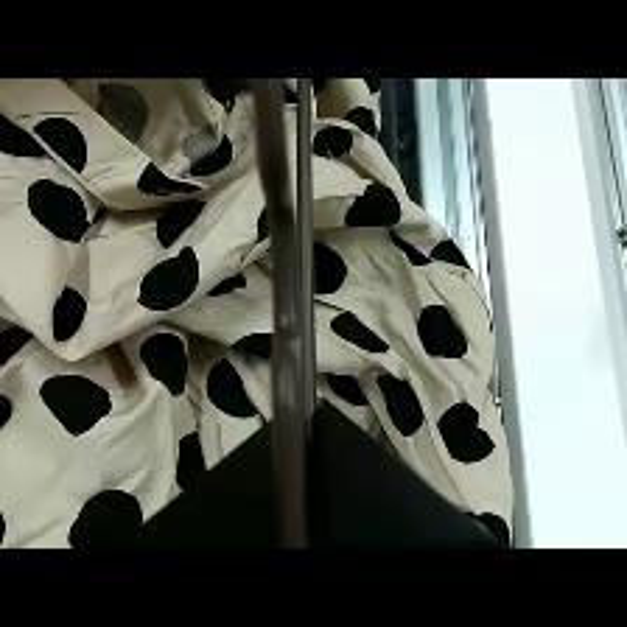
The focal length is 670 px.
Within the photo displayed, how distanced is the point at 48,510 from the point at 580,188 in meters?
0.320

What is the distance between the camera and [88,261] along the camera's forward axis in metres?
0.253

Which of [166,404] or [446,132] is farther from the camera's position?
[446,132]

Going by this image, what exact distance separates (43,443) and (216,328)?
7.6 cm

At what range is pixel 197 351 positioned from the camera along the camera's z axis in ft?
0.915

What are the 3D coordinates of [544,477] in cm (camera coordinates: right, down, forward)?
(12.1, 7.4, 32.2)

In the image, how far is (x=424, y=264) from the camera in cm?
29.5

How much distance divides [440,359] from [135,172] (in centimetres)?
14.6

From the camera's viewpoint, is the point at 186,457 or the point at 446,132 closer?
the point at 186,457

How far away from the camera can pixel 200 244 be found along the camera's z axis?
229 mm

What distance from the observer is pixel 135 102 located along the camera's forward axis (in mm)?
276

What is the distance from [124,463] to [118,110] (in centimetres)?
14.2

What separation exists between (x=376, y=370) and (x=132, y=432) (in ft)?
0.326

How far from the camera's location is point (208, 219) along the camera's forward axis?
238 mm

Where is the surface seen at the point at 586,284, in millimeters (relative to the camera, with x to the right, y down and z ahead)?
(157, -21, 360)

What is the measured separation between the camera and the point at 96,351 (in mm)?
253

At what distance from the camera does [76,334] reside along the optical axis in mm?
241

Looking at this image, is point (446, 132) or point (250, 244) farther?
point (446, 132)

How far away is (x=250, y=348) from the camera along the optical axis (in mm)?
268

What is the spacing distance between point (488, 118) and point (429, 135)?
38 mm

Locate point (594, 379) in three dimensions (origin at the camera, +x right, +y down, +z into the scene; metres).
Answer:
(0.154, 0.028, 0.343)
